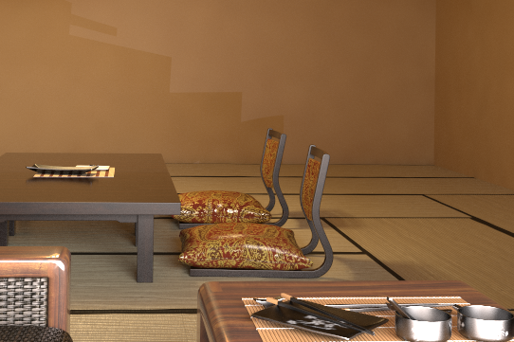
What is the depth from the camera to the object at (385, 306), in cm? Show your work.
Edges: (327, 306), (438, 306)
True size parallel to the image plane ≈ 19.2 cm
Size in pixels = 438 − 327 = 111 px
Focal length ≈ 840 px
Distance = focal length × true size ÷ size in pixels = 840 × 19.2 ÷ 111 = 145.3 cm
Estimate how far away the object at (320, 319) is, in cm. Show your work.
Edges: (262, 309), (374, 333)
True size parallel to the image plane ≈ 18.1 cm
Size in pixels = √((374 − 262)² + (333 − 309)²) = 115 px
Distance = focal length × true size ÷ size in pixels = 840 × 18.1 ÷ 115 = 132.2 cm
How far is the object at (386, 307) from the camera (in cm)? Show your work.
Edges: (343, 307), (453, 307)
True size parallel to the image plane ≈ 18.8 cm
Size in pixels = 453 − 343 = 110 px
Distance = focal length × true size ÷ size in pixels = 840 × 18.8 ÷ 110 = 143.6 cm
